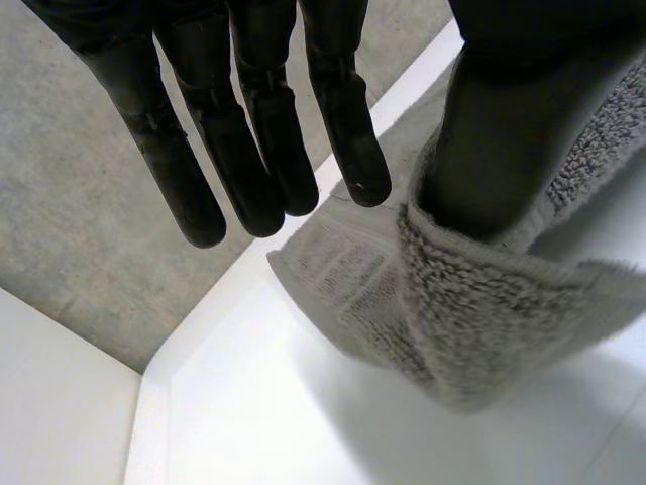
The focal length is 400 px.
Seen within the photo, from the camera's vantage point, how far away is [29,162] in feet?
1.644

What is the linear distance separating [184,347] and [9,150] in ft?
1.081

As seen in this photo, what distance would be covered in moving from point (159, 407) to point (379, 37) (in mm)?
613

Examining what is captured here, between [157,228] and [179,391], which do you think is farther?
[157,228]

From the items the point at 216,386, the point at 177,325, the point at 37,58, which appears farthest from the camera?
the point at 177,325

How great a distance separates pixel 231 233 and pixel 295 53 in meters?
0.289

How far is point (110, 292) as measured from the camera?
56.0 cm

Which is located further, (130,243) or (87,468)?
(130,243)

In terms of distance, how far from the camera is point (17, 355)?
1.407 feet

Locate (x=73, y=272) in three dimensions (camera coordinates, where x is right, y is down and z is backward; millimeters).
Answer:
(-344, 36, -539)

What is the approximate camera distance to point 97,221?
1.772 ft

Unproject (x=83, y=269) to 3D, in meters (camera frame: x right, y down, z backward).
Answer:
(-0.333, 0.032, -0.543)

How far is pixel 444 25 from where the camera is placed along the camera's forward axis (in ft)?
2.210

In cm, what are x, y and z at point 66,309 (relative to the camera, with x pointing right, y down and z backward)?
(-35.6, 8.8, -54.3)

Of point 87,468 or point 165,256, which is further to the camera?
point 165,256

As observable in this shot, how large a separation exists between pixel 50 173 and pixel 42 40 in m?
0.161

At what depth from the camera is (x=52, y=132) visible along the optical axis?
19.88 inches

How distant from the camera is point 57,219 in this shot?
52.3 centimetres

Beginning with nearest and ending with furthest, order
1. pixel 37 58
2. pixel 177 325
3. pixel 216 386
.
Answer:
pixel 216 386 < pixel 37 58 < pixel 177 325

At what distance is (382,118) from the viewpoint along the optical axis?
0.580m

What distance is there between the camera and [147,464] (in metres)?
0.353

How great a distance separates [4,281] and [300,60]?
510 millimetres

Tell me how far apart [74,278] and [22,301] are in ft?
0.210
